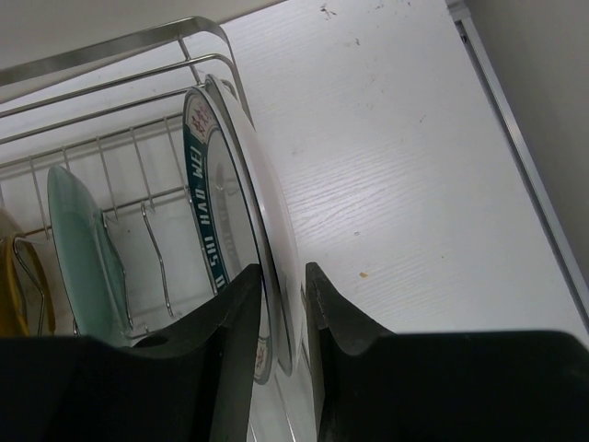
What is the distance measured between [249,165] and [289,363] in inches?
3.60

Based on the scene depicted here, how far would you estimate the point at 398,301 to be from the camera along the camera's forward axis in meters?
0.324

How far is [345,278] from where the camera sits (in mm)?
324

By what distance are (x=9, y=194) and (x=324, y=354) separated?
14.21 inches

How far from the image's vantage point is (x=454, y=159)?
336 millimetres

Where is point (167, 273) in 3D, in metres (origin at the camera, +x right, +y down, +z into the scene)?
(-0.113, 0.043, 0.318)

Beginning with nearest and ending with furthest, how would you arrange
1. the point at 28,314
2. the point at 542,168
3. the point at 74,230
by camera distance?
the point at 74,230 < the point at 28,314 < the point at 542,168

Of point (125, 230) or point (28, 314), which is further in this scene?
point (125, 230)

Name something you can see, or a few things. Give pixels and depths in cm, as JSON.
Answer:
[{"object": "metal rail", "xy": [515, 138], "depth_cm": 35.0}]

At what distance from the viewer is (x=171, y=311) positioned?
1.032 feet

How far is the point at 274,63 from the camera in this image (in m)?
0.337

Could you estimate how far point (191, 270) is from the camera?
31.9 cm

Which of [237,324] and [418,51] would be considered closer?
[237,324]

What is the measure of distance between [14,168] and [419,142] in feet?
1.202

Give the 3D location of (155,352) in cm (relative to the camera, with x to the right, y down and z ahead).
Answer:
(-2.4, 2.2, 6.2)

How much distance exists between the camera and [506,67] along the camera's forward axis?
0.358 m

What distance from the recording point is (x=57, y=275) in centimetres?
31.2

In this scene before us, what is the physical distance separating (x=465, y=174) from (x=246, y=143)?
257mm
